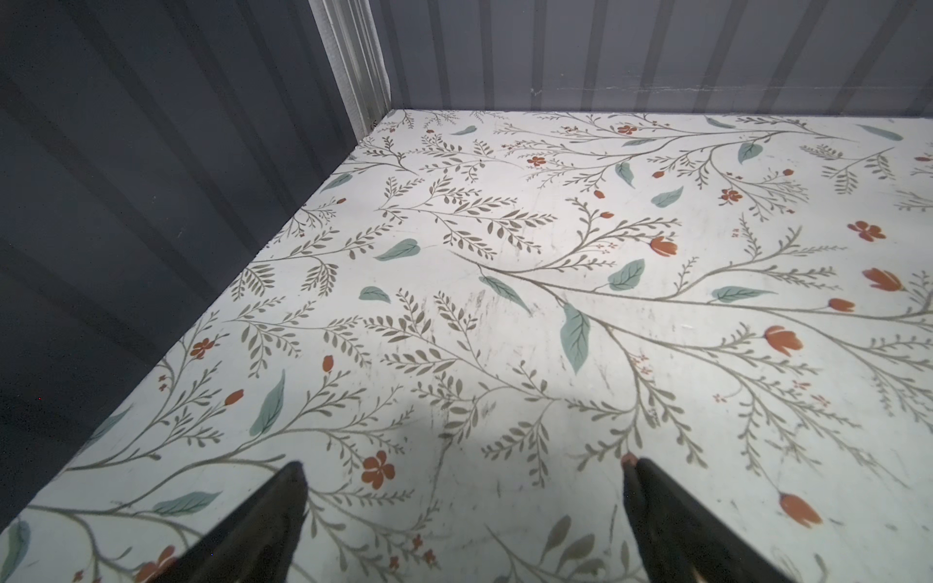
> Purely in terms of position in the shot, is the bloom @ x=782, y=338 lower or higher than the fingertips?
In the shot, the bloom @ x=782, y=338 appears higher than the fingertips.
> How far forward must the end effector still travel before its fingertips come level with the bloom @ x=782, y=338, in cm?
7.1 centimeters more.
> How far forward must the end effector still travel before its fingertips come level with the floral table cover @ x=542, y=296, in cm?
11.0 centimeters more.
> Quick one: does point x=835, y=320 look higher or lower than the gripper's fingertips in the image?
In the image, point x=835, y=320 appears higher than the gripper's fingertips.
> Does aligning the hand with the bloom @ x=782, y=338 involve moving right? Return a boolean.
True
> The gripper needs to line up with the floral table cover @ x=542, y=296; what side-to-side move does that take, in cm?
Just about 4.7 centimeters right.
